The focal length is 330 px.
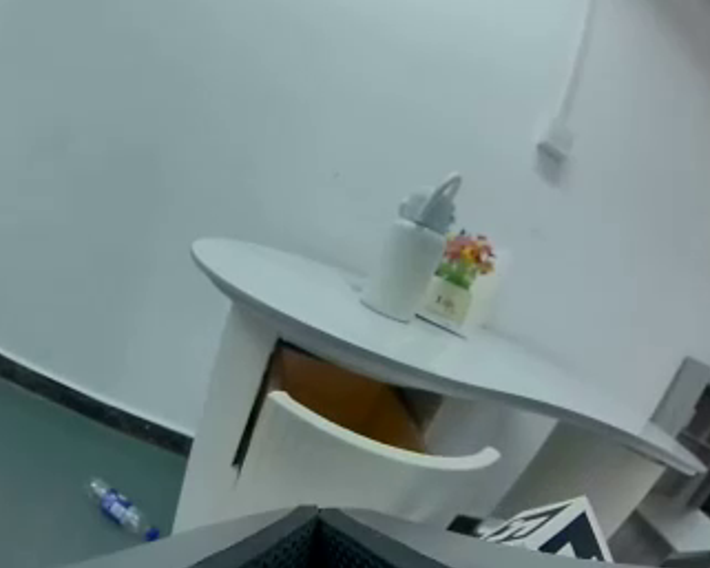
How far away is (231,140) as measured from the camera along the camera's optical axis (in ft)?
2.613

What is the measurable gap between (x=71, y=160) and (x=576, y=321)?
156.5 centimetres

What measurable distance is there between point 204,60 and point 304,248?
0.560 meters

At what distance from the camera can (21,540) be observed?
1.258ft

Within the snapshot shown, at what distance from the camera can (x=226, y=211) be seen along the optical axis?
822mm

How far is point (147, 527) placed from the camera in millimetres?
603

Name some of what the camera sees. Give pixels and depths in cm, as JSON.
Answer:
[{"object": "little card", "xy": [450, 299], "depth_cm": 69.2}]

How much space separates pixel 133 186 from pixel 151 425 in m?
0.724

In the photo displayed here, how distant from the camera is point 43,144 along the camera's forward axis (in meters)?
0.716

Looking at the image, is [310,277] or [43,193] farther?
[43,193]

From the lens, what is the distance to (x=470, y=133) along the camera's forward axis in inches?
34.13

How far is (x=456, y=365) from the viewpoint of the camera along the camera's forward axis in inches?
13.78

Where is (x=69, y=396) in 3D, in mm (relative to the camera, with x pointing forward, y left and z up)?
(826, 939, -342)

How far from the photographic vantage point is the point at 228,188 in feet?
2.672

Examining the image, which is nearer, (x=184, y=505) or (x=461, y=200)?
(x=184, y=505)

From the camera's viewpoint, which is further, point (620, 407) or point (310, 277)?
point (620, 407)

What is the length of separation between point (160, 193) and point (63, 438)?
2.622 feet

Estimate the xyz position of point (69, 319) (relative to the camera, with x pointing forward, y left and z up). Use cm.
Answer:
(80.3, 86.1, -7.6)
